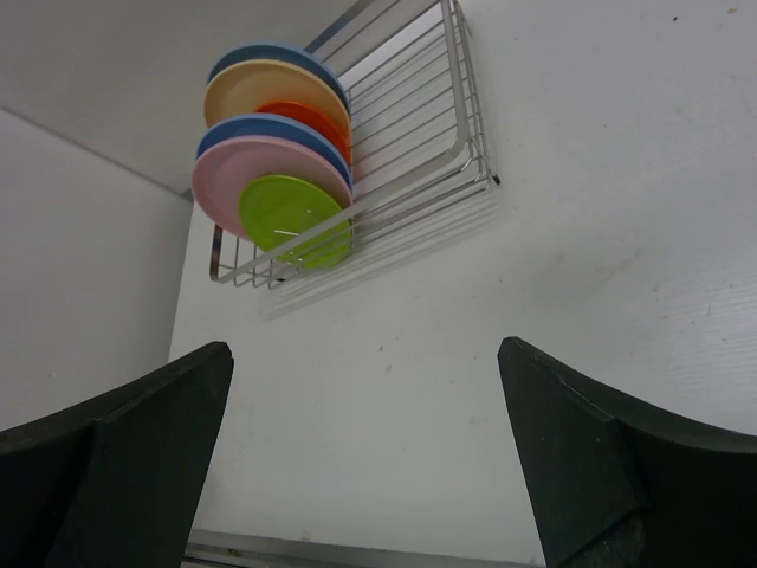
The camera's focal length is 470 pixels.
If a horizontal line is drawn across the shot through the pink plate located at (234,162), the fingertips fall below it.
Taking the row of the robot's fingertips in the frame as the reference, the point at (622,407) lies below it.
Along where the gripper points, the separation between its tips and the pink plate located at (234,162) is 0.372 m.
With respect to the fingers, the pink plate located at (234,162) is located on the left.
